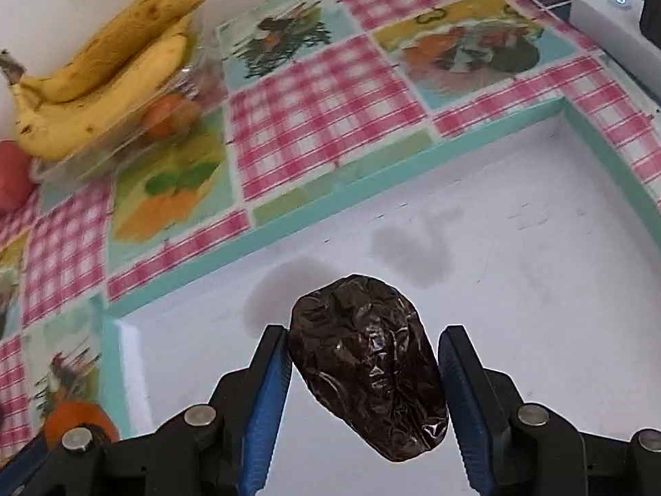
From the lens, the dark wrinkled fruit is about ten centimetres away.
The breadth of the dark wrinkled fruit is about three centimetres.
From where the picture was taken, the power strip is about twenty-one centimetres away.
